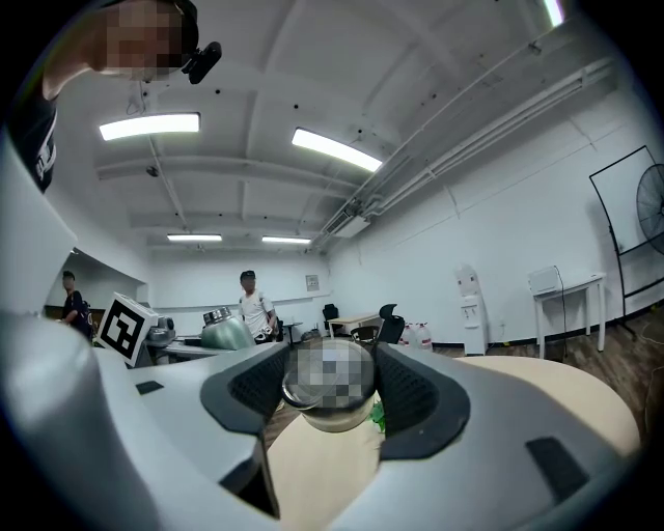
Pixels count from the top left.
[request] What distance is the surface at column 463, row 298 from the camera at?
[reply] 181.7 centimeters
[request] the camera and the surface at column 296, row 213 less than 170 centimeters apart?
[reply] nope
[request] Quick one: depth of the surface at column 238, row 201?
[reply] 284.6 centimeters
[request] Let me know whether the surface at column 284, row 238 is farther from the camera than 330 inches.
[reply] nope
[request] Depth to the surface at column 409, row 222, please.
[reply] 280.9 centimeters
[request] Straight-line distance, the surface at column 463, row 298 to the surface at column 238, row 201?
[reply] 434.7 centimeters
